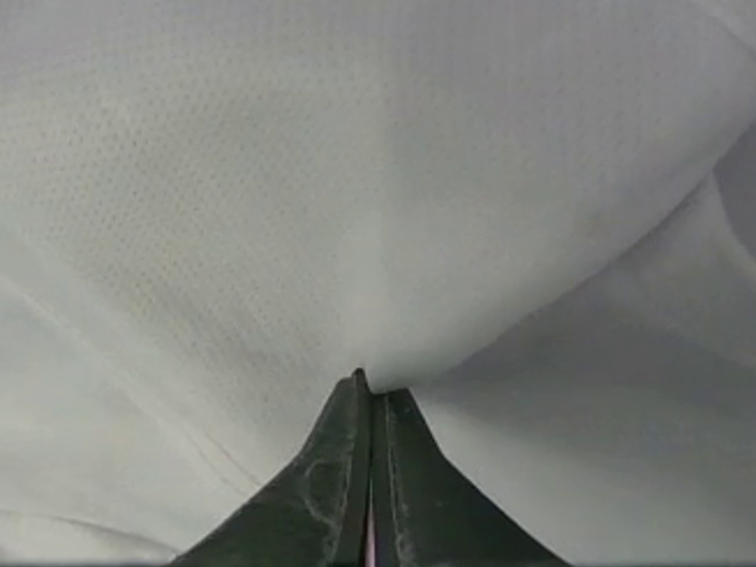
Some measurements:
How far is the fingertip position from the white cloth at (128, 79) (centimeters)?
Around 7cm

